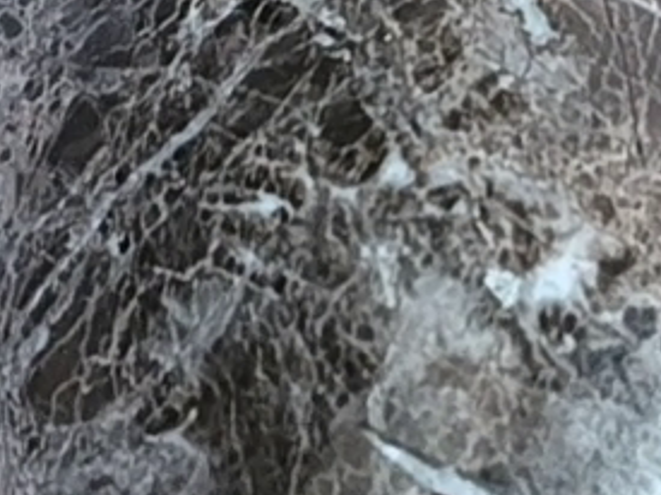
Looking at this photo, what's the depth of point 640,371? Round it.
The camera is 12 cm from point 640,371.
Depth to point 8,63, please. Round it.
About 13 cm.
Give the depth of point 340,85 relative to the camera. Round it.
Maybe 13 cm.
What's the distance to point 179,130 from the camera position? Round it.
Roughly 13 cm.
From this vantage point, how far off is point 544,450? Round it.
Maybe 12 cm.
Depth of point 80,315 from the viewer? Round it.
Around 13 cm.
Compute the depth of point 116,395 in camera coordinates. Round it.
The depth is 12 cm.
